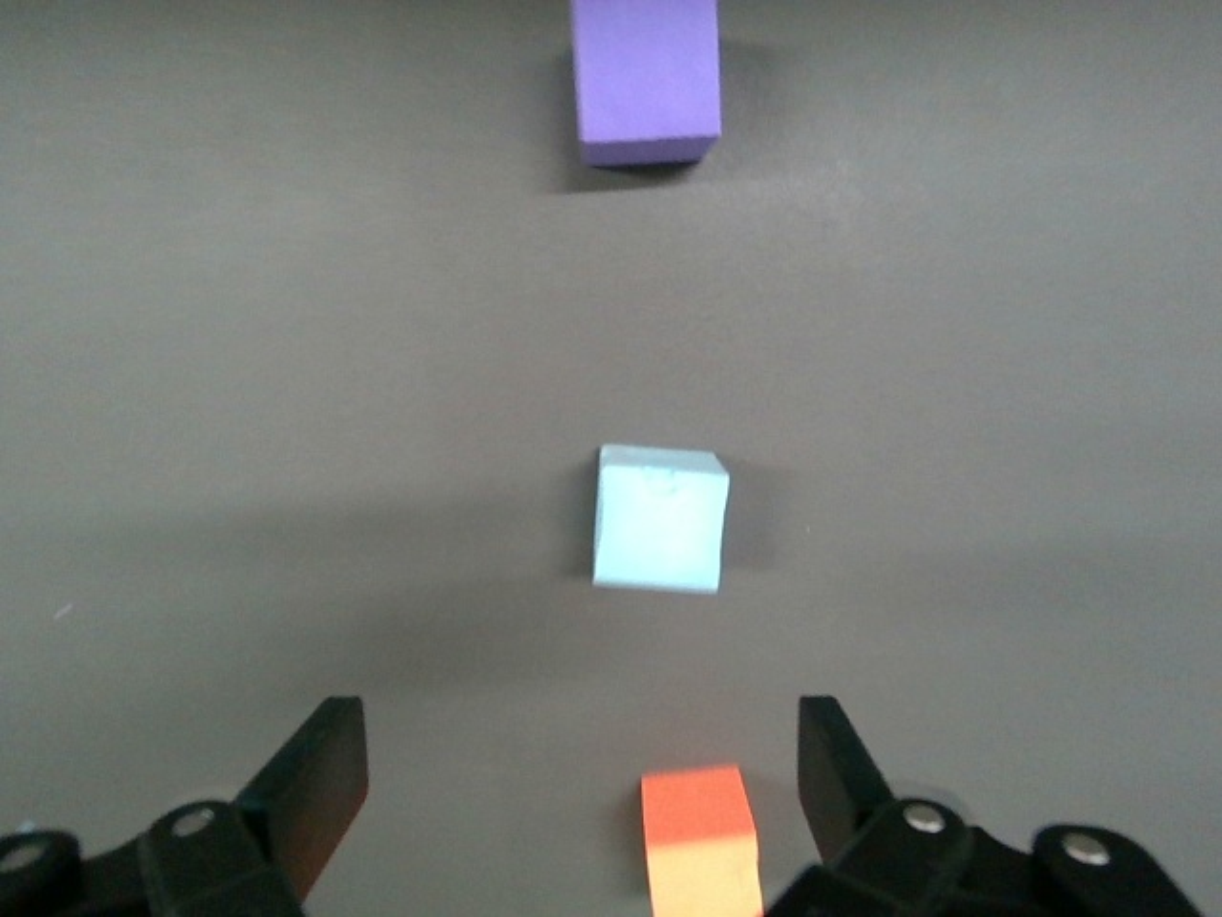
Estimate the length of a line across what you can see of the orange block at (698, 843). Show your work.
True size ≈ 6.1 cm
Opposite edges: (644, 848), (756, 839)
Size in the image = sqrt((756 - 644)^2 + (848 - 839)^2) = 112 px
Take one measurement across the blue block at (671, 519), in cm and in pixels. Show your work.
True size ≈ 6.2 cm
Opposite edges: (596, 514), (725, 524)
Size in the image = sqrt((725 - 596)^2 + (524 - 514)^2) = 129 px
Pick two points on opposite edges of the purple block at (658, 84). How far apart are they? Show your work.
True size ≈ 6.2 cm
Opposite edges: (575, 84), (720, 84)
Size in the image = 720 - 575 = 145 px
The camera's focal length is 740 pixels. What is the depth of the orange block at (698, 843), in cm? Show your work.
Distance = focal length * true size / size in the image = 740 * 6.1 / 112 = 40.3 cm
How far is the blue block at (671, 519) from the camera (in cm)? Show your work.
Distance = focal length * true size / size in the image = 740 * 6.2 / 129 = 35.6 cm
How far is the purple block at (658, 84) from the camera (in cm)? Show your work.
Distance = focal length * true size / size in the image = 740 * 6.2 / 145 = 31.6 cm
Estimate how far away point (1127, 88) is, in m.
0.373
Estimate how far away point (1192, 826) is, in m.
0.465
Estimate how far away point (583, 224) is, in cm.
38.3
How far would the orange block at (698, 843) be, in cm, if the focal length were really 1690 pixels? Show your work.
Distance = focal length * true size / size in the image = 1690 * 6.1 / 112 = 92.0 cm
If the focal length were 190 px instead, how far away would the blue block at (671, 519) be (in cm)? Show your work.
Distance = focal length * true size / size in the image = 190 * 6.2 / 129 = 9.1 cm
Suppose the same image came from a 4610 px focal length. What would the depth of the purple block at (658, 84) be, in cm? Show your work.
Distance = focal length * true size / size in the image = 4610 * 6.2 / 145 = 197.1 cm
